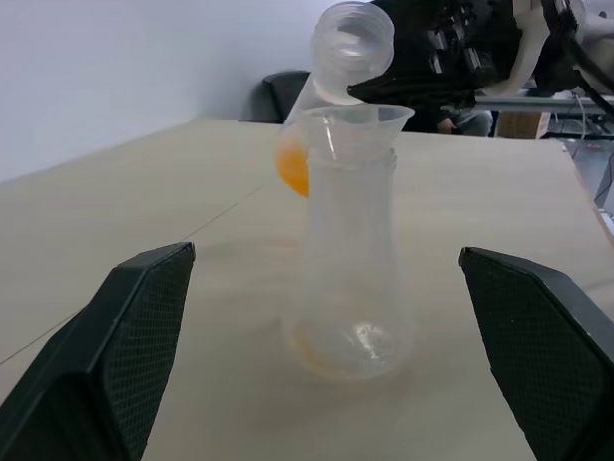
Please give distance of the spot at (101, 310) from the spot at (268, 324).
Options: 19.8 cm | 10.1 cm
19.8 cm
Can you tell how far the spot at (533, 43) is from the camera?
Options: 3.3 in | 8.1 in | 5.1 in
8.1 in
